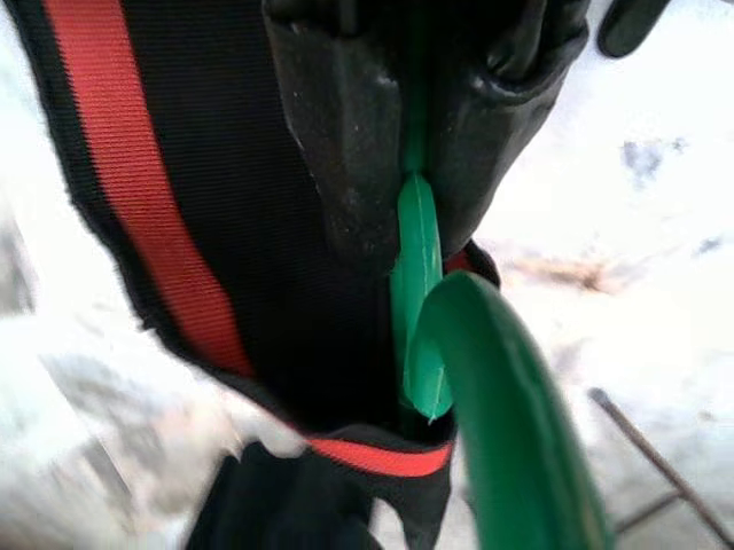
Please compute the straight-line distance between the spot at pixel <419, 425> and the spot at pixel <95, 322>. Answer in centimetres. Just the number.
104.5

How far away from the viewer does the spot at pixel <251, 269> sit? Answer in centimetres. Just the number.
9.6

From this vantage point, how far off is the spot at pixel <95, 322>? Answer in centimetres. Just the number.
95.5

